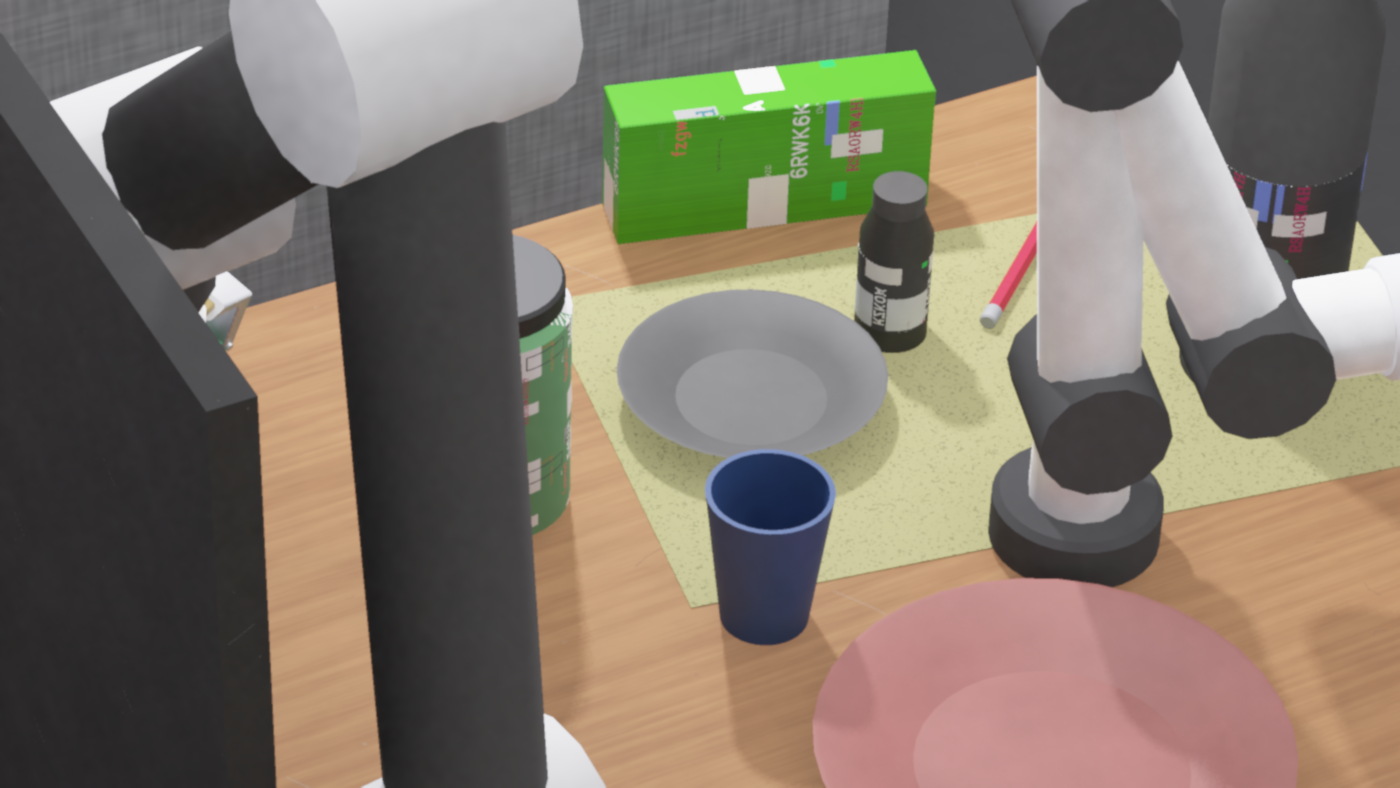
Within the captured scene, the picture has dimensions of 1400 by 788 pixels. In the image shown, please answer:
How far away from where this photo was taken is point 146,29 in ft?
8.542

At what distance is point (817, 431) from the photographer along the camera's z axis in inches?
92.81

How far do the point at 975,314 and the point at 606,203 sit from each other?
9.12 inches

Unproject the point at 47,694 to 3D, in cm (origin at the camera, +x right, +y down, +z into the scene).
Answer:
(-28.6, 13.1, 186.7)

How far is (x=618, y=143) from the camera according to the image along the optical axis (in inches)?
96.65

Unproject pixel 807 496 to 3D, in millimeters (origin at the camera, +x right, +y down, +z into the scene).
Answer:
(56, 53, 2224)

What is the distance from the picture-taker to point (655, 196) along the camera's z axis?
2.482 meters

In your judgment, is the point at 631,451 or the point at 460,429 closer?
the point at 460,429

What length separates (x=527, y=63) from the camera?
5.496 ft

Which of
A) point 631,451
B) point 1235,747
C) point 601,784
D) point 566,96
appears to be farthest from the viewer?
point 566,96

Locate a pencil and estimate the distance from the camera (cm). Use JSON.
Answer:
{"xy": [1010, 281], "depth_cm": 246.5}

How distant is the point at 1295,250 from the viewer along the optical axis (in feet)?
7.632

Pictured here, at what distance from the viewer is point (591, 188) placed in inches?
112.58

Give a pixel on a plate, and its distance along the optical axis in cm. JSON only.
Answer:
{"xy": [752, 373], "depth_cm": 240.2}

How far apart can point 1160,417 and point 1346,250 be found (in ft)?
0.676

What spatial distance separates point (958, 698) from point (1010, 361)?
0.187 metres

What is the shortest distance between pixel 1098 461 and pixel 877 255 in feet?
0.747

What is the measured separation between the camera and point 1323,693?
87.29 inches

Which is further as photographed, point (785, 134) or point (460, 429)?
point (785, 134)
